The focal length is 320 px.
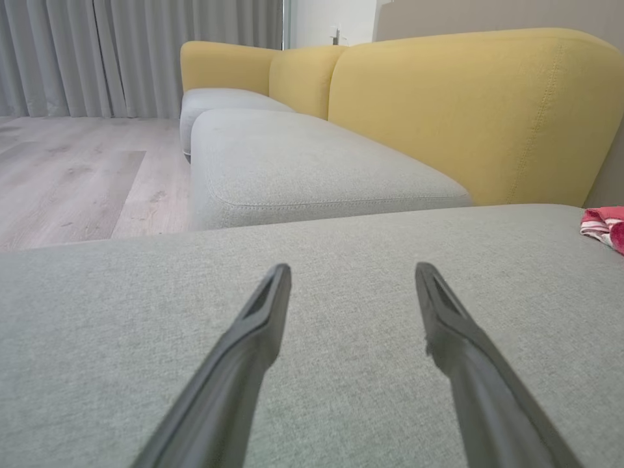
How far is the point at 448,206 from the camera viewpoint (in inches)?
24.42

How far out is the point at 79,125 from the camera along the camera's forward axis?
2650mm

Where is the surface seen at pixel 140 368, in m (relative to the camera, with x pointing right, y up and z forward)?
(-0.084, -0.066, 0.162)

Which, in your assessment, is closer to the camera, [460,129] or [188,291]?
[188,291]

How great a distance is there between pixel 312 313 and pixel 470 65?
2.526ft

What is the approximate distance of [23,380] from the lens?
0.509ft

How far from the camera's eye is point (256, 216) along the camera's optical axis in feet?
1.64

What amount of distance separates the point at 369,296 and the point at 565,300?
155 mm

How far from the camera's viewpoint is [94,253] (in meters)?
0.28

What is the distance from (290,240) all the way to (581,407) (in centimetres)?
23.9

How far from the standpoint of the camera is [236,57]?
8.092 ft

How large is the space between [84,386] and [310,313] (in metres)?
0.12

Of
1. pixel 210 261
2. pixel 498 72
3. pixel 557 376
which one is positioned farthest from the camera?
pixel 498 72

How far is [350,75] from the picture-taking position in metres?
1.29

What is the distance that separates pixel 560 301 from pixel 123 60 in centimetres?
365.0

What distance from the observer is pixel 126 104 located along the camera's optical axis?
3.10m

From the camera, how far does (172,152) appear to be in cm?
207.5

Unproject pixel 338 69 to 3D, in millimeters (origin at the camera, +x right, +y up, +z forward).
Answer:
(118, 729, 1420)

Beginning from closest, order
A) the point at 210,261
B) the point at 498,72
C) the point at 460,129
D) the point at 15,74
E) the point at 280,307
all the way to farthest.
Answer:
the point at 280,307 → the point at 210,261 → the point at 498,72 → the point at 460,129 → the point at 15,74

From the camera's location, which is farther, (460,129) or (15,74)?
(15,74)

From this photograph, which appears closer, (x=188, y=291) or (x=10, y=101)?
(x=188, y=291)

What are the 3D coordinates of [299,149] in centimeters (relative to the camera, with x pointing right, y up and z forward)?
(-2.6, 18.4, 70.6)

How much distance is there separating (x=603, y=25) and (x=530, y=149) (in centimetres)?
43.2
